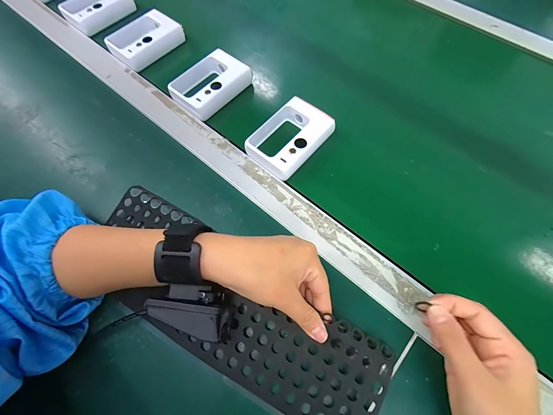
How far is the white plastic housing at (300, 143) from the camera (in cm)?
31.8
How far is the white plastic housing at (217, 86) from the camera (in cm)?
35.7
